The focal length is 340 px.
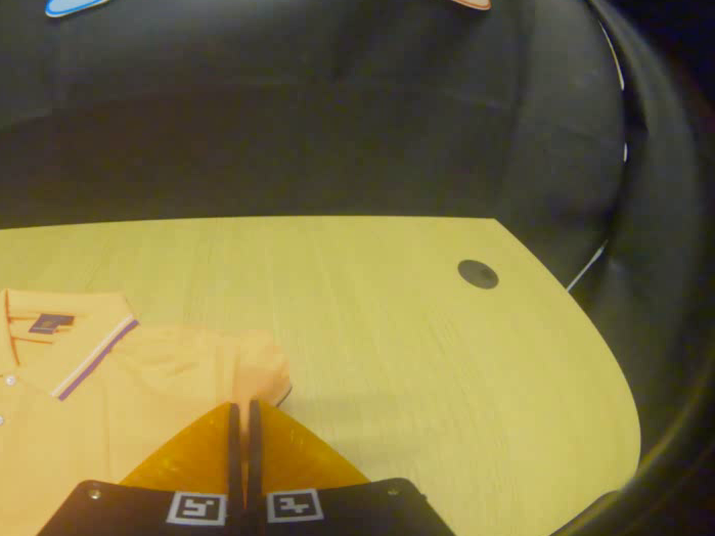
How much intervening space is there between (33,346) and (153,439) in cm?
14.8

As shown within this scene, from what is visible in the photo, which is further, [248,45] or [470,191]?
[470,191]

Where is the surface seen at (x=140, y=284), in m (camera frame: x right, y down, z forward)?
(-0.207, 0.020, 0.263)

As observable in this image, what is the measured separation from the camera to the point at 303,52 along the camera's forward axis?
0.29m

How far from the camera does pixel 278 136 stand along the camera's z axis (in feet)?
1.15

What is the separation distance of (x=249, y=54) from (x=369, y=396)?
1.303ft

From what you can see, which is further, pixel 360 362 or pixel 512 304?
pixel 512 304

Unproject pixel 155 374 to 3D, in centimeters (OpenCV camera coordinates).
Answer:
(-13.5, 8.9, 18.5)

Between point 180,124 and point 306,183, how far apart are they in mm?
178

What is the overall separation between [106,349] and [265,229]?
0.25 meters

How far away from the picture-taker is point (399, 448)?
0.19 m

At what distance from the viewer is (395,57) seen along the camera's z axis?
12.77 inches

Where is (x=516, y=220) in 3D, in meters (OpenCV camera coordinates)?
(0.298, -0.091, 0.536)

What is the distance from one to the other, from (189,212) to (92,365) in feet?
0.88

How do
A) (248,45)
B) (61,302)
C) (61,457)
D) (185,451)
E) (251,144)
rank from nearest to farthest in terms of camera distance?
1. (185,451)
2. (61,457)
3. (61,302)
4. (248,45)
5. (251,144)

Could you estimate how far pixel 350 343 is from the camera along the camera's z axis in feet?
0.87

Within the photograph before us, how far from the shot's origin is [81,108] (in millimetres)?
238

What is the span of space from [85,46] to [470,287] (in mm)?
552

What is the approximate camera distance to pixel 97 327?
0.20 meters

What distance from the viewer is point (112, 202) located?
32.7cm

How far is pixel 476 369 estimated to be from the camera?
0.26m

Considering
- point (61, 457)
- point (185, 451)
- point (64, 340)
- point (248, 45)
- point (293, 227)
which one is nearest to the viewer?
point (185, 451)

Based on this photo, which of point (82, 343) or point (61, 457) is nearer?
point (61, 457)
